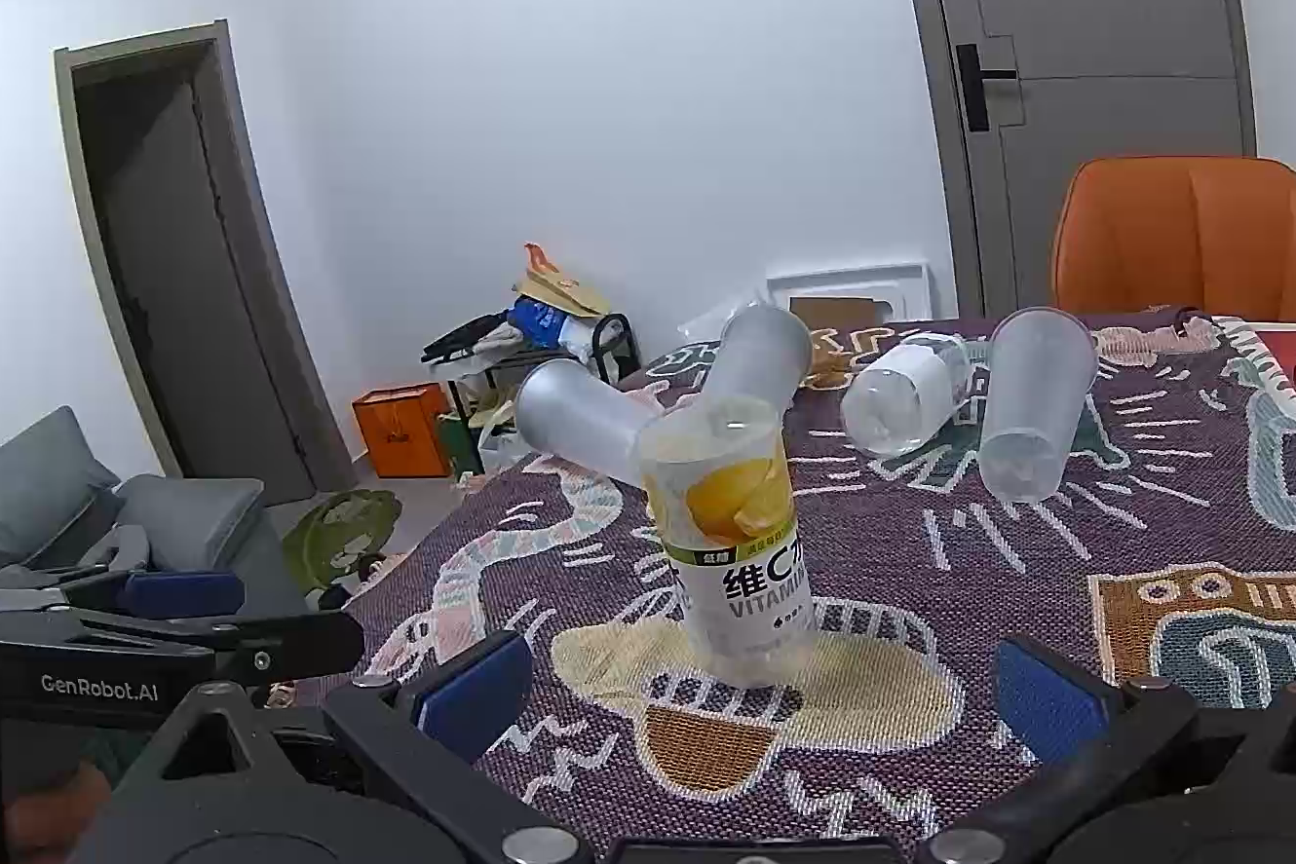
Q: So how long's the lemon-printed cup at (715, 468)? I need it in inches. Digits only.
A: 5.3
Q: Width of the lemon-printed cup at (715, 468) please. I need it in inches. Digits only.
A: 2.2
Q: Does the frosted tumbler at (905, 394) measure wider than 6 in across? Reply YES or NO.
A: NO
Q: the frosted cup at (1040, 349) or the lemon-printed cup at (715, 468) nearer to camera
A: lemon-printed cup
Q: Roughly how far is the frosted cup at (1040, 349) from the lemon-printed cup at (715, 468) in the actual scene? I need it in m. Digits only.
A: 0.295
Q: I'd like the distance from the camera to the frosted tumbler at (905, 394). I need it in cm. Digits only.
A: 49.6
